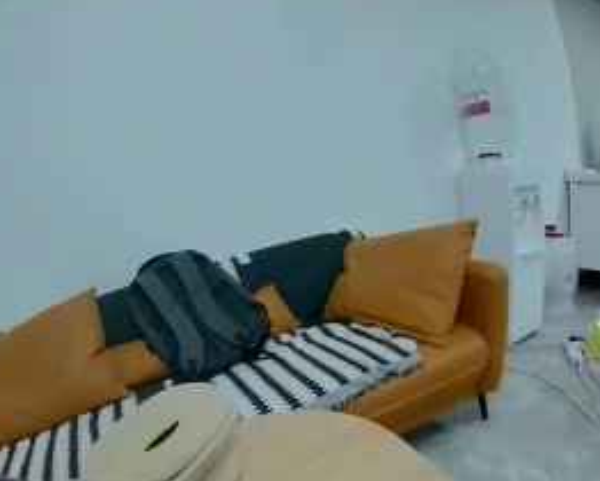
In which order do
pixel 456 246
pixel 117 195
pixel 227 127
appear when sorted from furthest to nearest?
pixel 227 127, pixel 117 195, pixel 456 246

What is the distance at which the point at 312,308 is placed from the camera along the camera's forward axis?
1234 millimetres

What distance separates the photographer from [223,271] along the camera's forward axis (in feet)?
3.684

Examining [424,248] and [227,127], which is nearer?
[424,248]

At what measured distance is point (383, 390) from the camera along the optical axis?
2.344 feet

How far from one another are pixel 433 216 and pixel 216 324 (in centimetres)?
114.9

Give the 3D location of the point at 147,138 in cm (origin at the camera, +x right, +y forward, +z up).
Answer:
(-49.7, 115.1, 36.4)

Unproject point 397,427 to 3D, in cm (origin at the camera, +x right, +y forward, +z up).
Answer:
(24.7, 73.1, -43.5)

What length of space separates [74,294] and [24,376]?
0.348m

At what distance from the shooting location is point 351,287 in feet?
3.756

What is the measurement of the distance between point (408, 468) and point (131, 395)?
0.787 m

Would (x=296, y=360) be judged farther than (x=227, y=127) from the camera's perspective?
No

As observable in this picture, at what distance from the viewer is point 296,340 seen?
1001 millimetres

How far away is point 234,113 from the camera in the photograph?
4.177ft

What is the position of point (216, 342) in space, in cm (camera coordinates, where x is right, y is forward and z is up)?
(-23.0, 89.3, -26.9)

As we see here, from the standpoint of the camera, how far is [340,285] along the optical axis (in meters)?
1.215

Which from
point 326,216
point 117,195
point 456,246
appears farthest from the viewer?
point 326,216

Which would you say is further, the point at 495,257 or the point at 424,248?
the point at 495,257

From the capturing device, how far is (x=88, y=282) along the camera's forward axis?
3.436 ft

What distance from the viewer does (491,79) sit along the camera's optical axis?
1481 millimetres

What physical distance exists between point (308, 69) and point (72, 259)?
1.099m

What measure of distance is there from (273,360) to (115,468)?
63.0 cm

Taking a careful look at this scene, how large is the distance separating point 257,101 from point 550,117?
1846 millimetres
